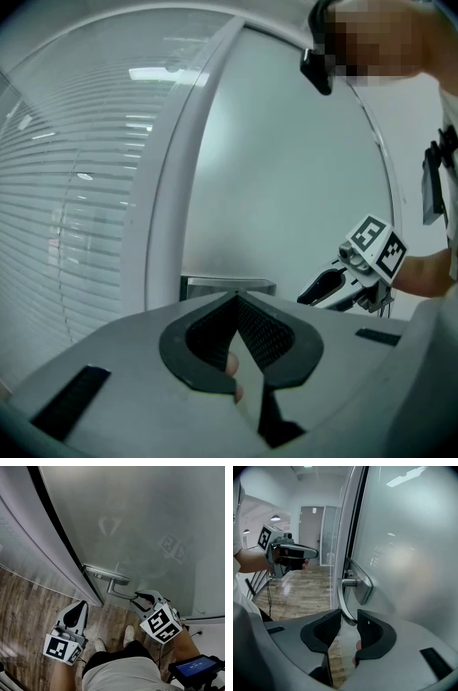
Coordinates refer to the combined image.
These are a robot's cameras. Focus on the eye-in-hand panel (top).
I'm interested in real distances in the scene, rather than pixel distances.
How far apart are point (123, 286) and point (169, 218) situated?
0.376 ft

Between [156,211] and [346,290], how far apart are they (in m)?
0.292

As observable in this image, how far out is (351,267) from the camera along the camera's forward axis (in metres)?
0.178

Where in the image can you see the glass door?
[293, 180]

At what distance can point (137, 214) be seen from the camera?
149mm

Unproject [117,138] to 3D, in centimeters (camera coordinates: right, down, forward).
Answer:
(-17.3, -13.9, 15.0)

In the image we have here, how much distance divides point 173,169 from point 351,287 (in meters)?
0.309

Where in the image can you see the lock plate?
(226, 286)

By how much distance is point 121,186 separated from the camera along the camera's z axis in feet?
0.510

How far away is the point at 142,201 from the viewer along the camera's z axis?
0.150 m

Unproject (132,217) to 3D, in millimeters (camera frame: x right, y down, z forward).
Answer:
(-122, -14, 149)

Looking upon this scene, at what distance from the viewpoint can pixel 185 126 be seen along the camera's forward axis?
16.1 cm

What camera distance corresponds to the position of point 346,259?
19.2 cm

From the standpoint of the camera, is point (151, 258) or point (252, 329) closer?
point (252, 329)

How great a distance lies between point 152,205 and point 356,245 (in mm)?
307

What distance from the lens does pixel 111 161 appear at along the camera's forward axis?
0.494ft

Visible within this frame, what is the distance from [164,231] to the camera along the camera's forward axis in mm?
154

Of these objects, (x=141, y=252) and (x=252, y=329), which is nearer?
(x=252, y=329)
